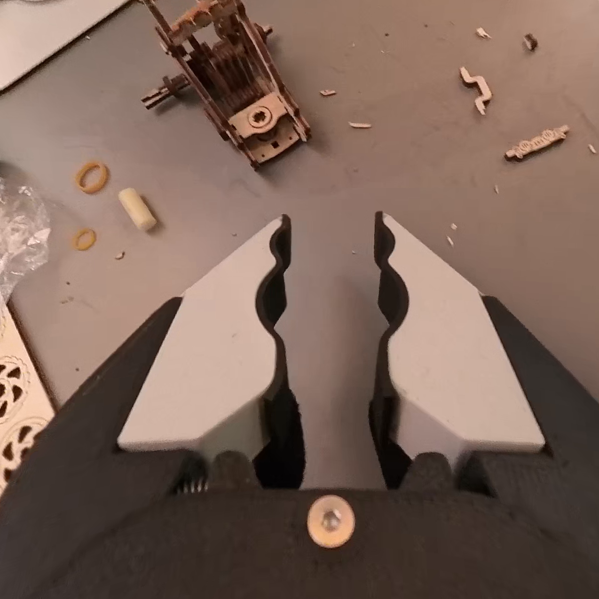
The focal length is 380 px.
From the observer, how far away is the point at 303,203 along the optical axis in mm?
194

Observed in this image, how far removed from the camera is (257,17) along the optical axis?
23.5 centimetres

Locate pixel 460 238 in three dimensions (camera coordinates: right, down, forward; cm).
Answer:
(7.7, -3.0, 16.9)

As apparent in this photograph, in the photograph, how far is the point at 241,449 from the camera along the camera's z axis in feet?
0.243

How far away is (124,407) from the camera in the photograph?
7.4 centimetres

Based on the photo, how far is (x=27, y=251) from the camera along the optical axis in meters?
0.221

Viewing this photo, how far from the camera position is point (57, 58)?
0.270 meters

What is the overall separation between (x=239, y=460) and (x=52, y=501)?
27 mm

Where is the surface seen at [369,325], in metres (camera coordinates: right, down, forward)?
(0.034, 0.010, 0.171)

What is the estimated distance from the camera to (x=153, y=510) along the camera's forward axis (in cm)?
5.6

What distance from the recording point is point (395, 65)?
200 mm

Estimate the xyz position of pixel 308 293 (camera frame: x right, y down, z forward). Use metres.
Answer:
(0.006, -0.005, 0.182)

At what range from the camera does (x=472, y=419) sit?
66 mm
